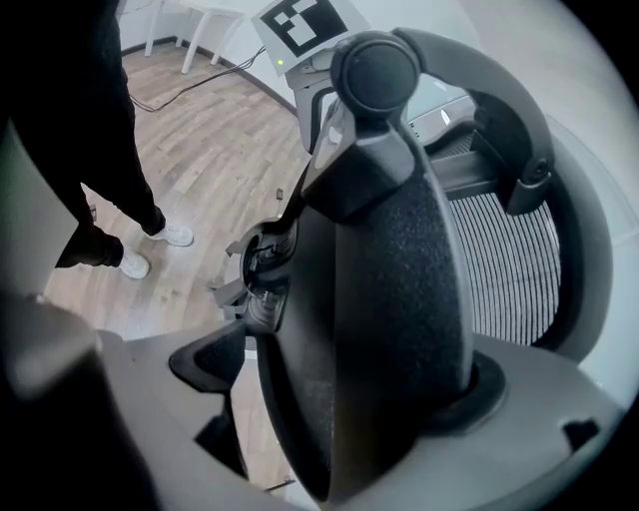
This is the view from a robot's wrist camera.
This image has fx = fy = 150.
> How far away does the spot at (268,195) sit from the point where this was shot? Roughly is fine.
109 centimetres
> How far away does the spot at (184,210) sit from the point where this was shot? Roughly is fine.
68 centimetres
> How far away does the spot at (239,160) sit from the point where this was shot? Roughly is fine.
96 centimetres
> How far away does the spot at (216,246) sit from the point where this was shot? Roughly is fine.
78 centimetres
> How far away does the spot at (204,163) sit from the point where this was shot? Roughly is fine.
78 centimetres
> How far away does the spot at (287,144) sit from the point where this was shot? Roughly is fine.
133 centimetres
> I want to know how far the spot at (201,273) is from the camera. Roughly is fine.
70 centimetres
